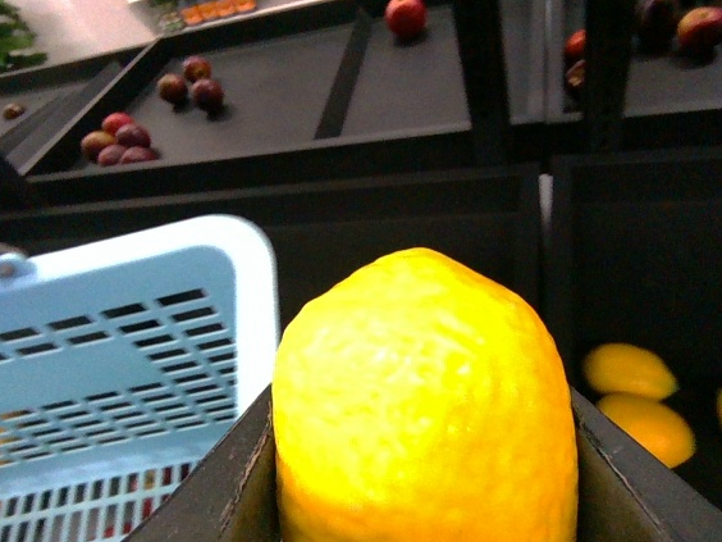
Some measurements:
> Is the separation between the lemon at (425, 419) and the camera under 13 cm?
yes
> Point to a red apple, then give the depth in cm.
(407, 12), 116 cm
